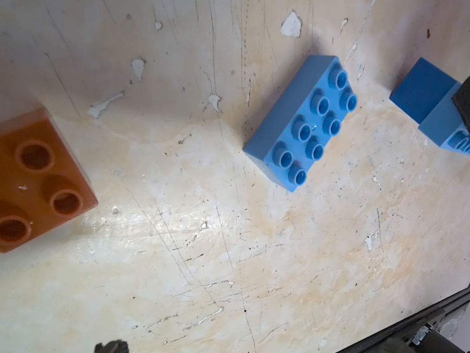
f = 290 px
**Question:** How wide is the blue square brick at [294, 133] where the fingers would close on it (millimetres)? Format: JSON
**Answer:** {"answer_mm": 36}

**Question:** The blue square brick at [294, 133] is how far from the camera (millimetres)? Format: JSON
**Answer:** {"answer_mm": 142}

